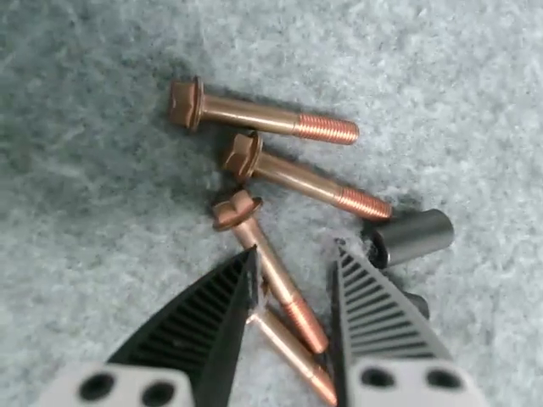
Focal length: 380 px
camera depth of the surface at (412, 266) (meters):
0.170
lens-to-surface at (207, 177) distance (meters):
0.140
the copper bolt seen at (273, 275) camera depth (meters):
0.141
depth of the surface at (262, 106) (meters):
0.138
